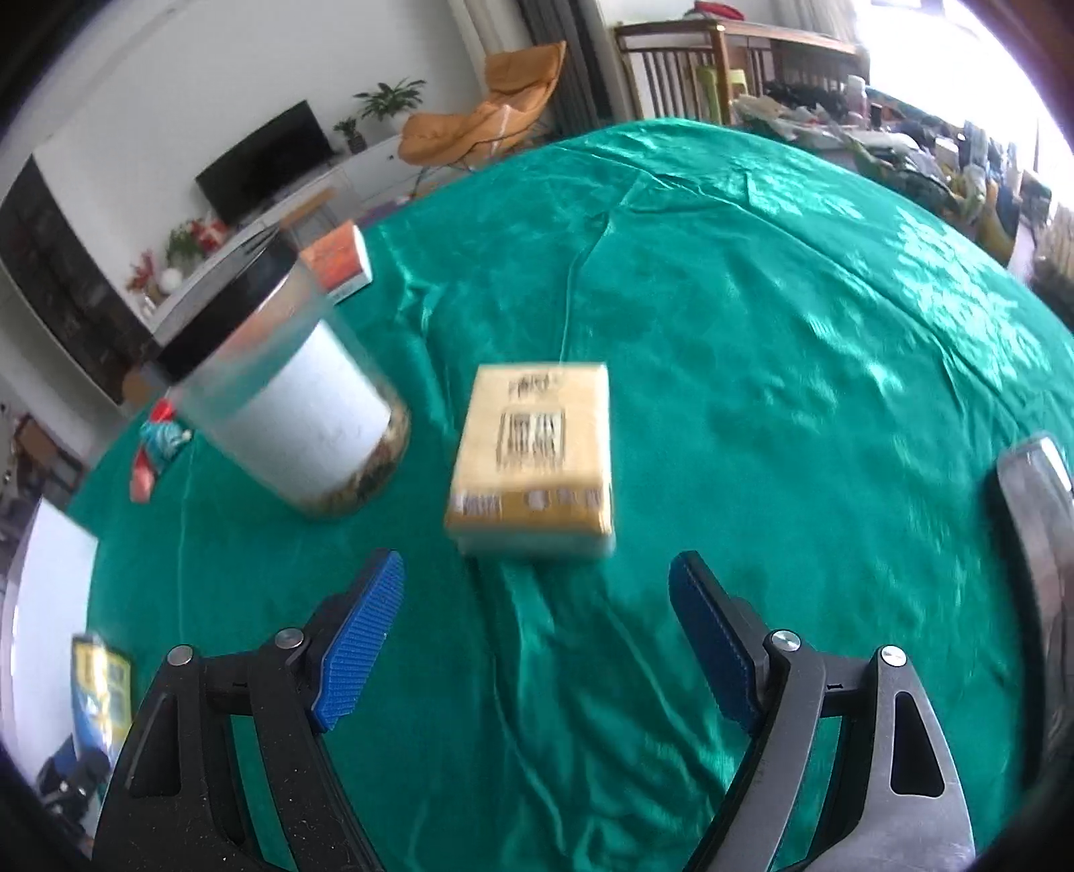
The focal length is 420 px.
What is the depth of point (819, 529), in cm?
11.9
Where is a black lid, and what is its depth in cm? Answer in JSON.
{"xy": [229, 304], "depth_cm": 10.6}
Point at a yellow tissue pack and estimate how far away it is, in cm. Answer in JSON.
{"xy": [533, 460], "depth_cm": 13.7}
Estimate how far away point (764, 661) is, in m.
0.064
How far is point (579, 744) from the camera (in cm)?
10.4
